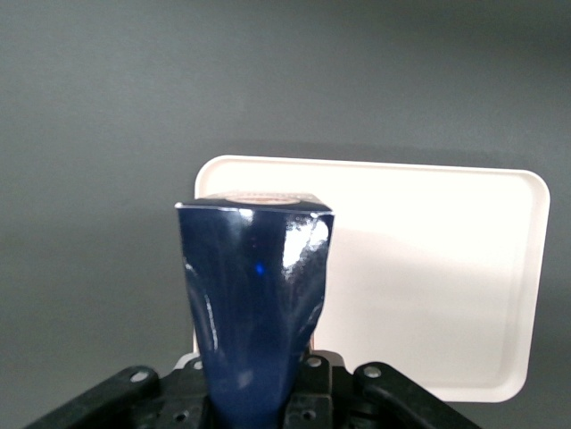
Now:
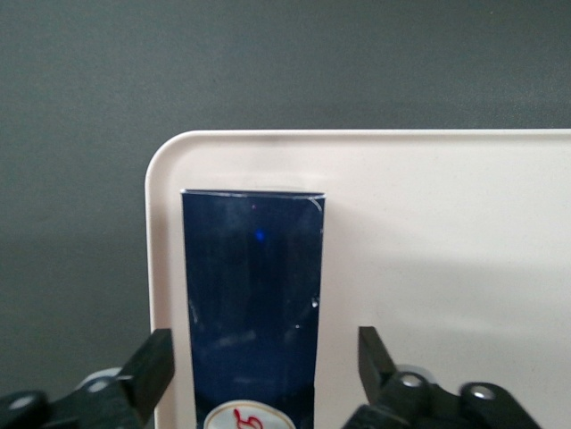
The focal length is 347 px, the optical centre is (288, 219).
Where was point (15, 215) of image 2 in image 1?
[96, 200]
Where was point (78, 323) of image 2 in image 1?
[134, 269]
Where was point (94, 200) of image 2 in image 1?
[148, 192]
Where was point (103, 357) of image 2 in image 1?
[150, 291]
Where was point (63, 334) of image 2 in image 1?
[125, 276]
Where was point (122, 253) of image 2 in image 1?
[165, 225]
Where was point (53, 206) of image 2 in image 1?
[122, 195]
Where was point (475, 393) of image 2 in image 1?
on the gripper
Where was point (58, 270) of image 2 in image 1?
[123, 235]
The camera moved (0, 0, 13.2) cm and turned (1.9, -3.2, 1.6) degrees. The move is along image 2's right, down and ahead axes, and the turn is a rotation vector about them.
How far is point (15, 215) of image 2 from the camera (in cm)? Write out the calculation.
Same point in image 1: (96, 200)
Lens distortion: small
Without the rotation = (96, 200) rotated by (-1.9, 3.2, -1.6) degrees = (120, 217)
Shift in x = 120 - 15 = 105 px
Pixels from centre = 120 - 288 = -168 px
Depth = (focal length · move right - pixels from centre · move ahead) / shift = (347 · 0 - (-168) · 13.2) / 105 = (0 - (-2217.6)) / 105 = 2217.6 / 105 = 21.1 cm
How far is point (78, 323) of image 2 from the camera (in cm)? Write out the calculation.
Same point in image 1: (134, 269)
Lens distortion: small
Without the rotation = (134, 269) rotated by (-1.9, 3.2, -1.6) degrees = (157, 283)
Shift in x = 157 - 78 = 79 px
Pixels from centre = 157 - 288 = -131 px
Depth = (focal length · move right - pixels from centre · move ahead) / shift = (347 · 0 - (-131) · 13.2) / 79 = (0 - (-1729.2)) / 79 = 1729.2 / 79 = 21.9 cm
